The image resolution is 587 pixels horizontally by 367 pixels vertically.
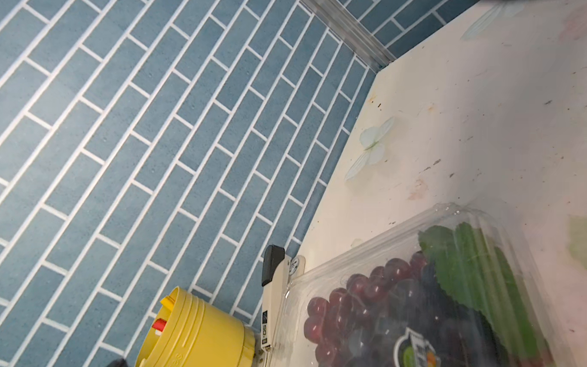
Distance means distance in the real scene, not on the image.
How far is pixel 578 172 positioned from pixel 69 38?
61.5cm

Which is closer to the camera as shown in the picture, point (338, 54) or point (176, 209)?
point (176, 209)

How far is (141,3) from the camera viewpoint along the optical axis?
475 mm

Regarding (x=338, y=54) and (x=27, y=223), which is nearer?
(x=27, y=223)

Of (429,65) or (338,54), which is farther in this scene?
(338,54)

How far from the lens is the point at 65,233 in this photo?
15.43 inches

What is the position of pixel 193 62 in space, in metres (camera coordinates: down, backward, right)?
(-0.196, -0.501, -0.177)

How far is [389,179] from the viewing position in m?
0.399

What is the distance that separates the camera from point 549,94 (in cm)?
28.1

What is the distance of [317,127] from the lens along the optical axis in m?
0.591

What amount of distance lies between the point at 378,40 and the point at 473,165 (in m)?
0.440

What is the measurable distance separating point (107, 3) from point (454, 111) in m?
0.534

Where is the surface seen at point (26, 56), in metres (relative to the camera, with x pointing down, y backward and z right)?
(-0.173, -0.398, -0.387)

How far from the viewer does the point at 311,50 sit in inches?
23.84

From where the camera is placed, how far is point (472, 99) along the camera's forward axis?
359 mm

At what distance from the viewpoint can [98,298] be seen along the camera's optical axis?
39.9 cm

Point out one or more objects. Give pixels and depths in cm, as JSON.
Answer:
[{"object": "yellow pen cup", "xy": [199, 350], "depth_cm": 34.8}, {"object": "stapler", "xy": [273, 292], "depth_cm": 40.2}]

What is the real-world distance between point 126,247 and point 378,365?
0.402 meters
